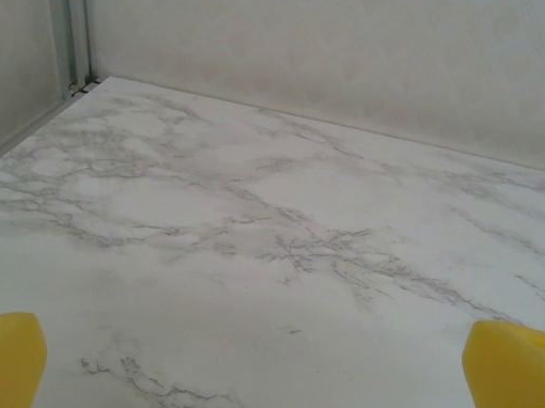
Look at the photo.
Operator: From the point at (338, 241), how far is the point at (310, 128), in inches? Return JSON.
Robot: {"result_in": 6.8}
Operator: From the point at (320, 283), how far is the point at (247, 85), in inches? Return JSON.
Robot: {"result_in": 11.7}
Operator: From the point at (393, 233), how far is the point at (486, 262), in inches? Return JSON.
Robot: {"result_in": 2.7}
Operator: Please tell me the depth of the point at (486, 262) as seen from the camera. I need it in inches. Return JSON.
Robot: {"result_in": 12.4}
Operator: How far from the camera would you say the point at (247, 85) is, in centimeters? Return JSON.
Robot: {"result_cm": 49.0}
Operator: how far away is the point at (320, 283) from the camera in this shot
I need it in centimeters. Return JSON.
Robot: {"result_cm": 26.7}
